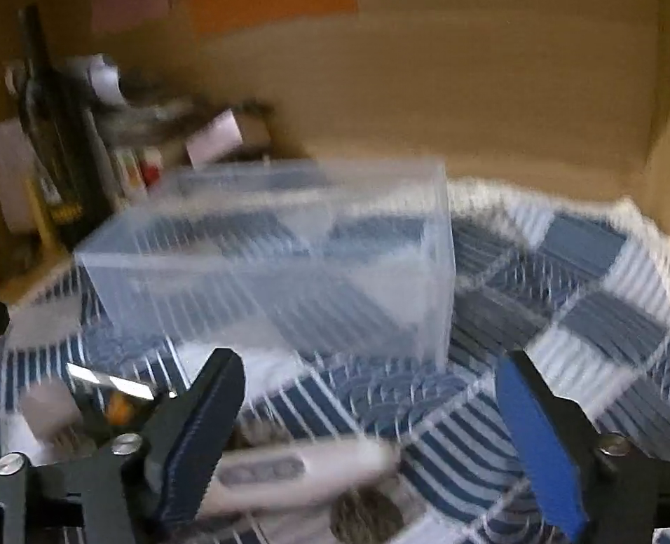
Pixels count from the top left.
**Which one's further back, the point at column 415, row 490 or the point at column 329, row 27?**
point at column 329, row 27

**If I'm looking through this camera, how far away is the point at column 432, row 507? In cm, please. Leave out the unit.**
18.0

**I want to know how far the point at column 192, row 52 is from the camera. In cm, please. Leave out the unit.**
46.2

